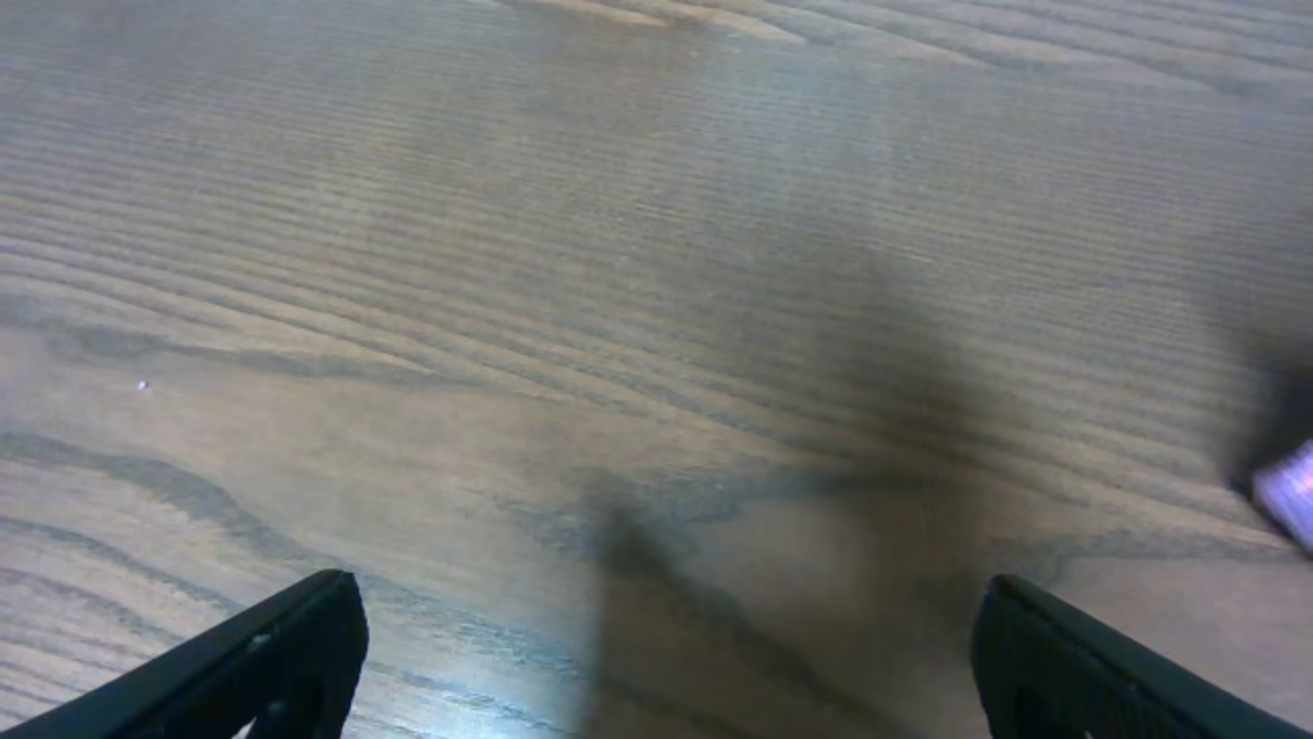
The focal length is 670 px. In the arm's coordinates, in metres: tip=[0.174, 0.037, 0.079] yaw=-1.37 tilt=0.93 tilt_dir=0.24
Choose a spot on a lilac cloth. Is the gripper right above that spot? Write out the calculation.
Lilac cloth: at (1283, 483)
Going straight down, the gripper lands at: (672, 653)
Error right in the picture: about 0.166 m
Error up in the picture: about 0.042 m
Picture right, in the arm's axes = (cos(yaw), sin(yaw)) = (cos(-1.37), sin(-1.37)) = (0.199, -0.980)
Picture up, in the arm's axes = (-sin(yaw), cos(yaw)) = (0.980, 0.199)
Move = error right * picture right + error up * picture up = 0.166 * (0.199, -0.980) + 0.042 * (0.980, 0.199) = (0.074, -0.154) m
Goal = tip + move = (0.174, 0.037) + (0.074, -0.154) = (0.248, -0.117) m
Distance to move = sqrt(0.074^2 + (-0.154)^2) = 0.171 m
Lined up (within 0.02 m)? 0.171 >= 0.02, so no
